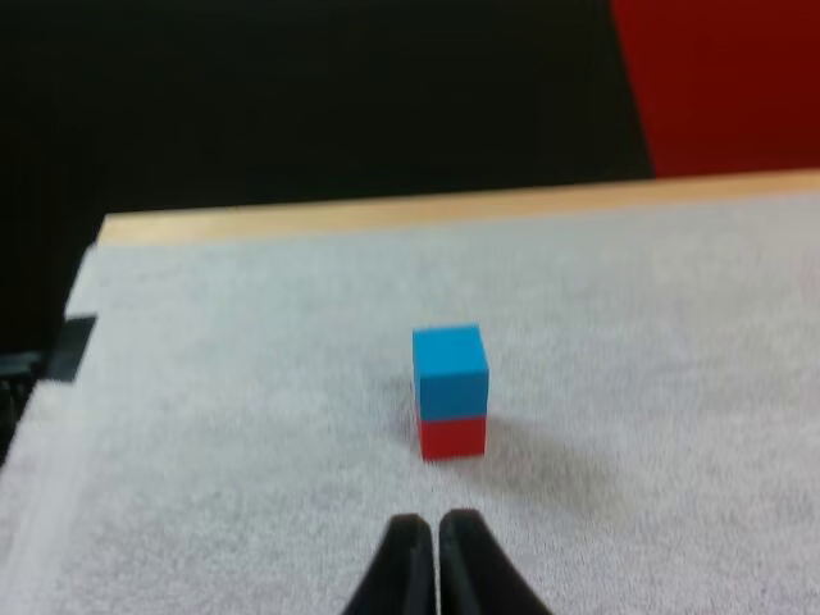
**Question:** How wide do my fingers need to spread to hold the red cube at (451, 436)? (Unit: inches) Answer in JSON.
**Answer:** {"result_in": 1.5}

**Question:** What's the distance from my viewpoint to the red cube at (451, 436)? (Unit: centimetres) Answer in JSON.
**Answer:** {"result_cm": 45.7}

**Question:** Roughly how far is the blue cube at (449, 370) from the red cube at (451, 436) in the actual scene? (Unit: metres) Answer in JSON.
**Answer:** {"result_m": 0.054}

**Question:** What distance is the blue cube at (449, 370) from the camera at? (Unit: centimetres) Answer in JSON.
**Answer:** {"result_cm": 42.2}

